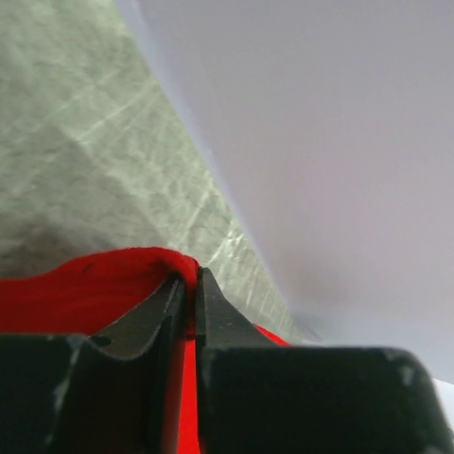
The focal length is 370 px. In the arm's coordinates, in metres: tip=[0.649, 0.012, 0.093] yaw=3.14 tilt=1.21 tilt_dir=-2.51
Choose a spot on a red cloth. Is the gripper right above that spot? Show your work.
Red cloth: at (88, 292)
Where the gripper would land: (121, 258)
Offset right in the picture ≈ -0.014 m
Offset up in the picture ≈ -0.012 m
Picture right, in the arm's axes = (cos(yaw), sin(yaw)) = (cos(3.14), sin(3.14)) = (-1.000, 0.002)
Picture up, in the arm's axes = (-sin(yaw), cos(yaw)) = (-0.002, -1.000)
Move = offset right × picture right + offset up × picture up = -0.014 × (-1.000, 0.002) + (-0.012) × (-0.002, -1.000) = (0.014, 0.012) m
Target = tip + move = (0.649, 0.012) + (0.014, 0.012) = (0.663, 0.024) m
Length of the move = √(0.014² + 0.012²) = 0.018 m
Lined up (within 0.02 m)? 0.018 < 0.02, so yes
